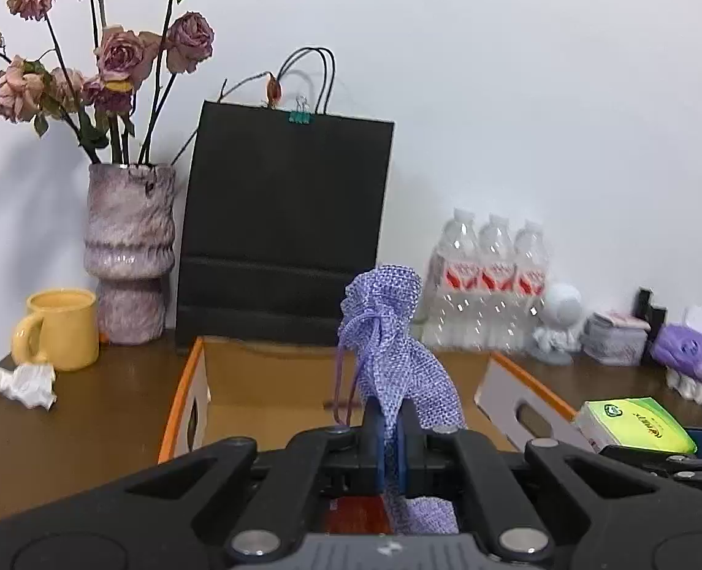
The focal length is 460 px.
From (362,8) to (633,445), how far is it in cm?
67.8

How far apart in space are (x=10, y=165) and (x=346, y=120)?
564mm

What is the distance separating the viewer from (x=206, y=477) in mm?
78

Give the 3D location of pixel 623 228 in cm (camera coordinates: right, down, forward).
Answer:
(51.5, -11.2, 75.7)

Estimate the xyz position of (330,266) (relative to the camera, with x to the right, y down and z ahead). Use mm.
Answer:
(-27, -23, 584)

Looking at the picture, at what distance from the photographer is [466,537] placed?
0.192ft

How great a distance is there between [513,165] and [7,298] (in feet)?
2.938

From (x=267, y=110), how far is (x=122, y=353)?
36.4 cm

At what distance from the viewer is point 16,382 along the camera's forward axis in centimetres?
38.0

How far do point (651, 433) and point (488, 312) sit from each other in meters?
0.525

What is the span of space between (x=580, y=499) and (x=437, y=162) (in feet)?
2.202

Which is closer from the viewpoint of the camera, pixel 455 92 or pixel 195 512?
pixel 195 512

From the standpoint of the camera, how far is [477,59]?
655 mm

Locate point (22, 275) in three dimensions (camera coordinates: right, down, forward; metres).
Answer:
(-0.558, -0.020, 0.629)

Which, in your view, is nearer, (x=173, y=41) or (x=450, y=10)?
(x=173, y=41)

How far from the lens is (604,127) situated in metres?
0.707

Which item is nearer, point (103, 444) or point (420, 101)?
point (103, 444)

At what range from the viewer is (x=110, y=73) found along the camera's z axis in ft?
1.327

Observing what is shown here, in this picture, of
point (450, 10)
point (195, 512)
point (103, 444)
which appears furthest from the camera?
point (450, 10)

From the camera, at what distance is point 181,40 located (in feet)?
1.429

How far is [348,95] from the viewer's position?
647mm

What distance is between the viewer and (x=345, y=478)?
0.094 m

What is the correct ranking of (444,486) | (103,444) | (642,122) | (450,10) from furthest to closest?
(642,122)
(450,10)
(103,444)
(444,486)
